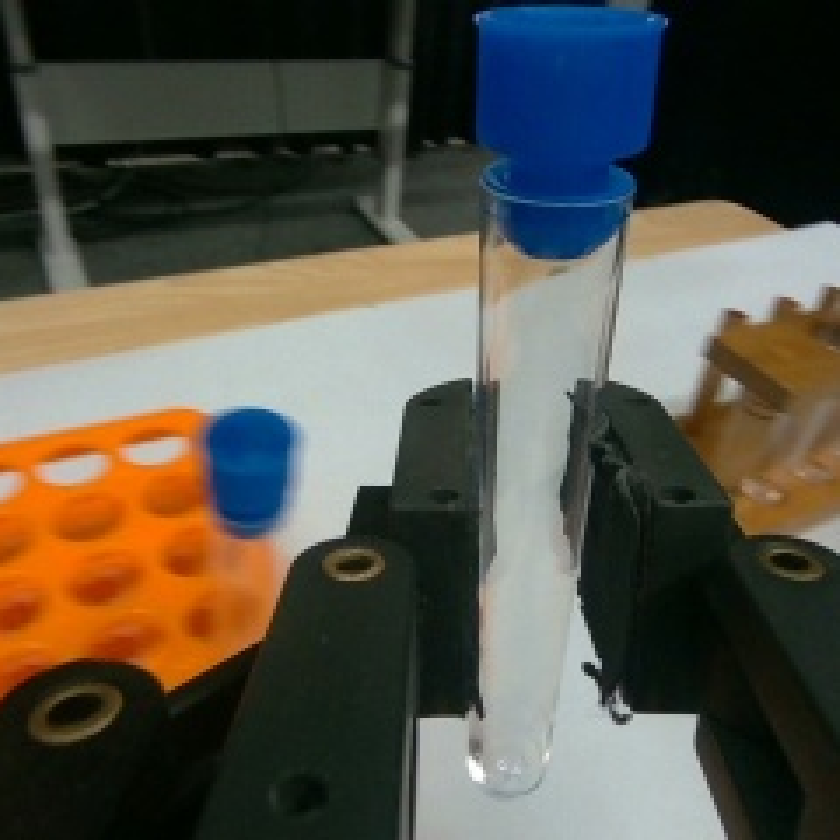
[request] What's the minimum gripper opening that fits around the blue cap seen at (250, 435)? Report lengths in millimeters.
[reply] around 12 mm
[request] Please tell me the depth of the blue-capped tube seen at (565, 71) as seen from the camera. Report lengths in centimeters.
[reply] around 5 cm
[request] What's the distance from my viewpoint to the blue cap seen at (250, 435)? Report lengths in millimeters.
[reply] around 128 mm
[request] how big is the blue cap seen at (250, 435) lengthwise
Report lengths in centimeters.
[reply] around 2 cm
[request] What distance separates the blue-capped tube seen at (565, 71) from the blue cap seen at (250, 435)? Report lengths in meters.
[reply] around 0.09 m
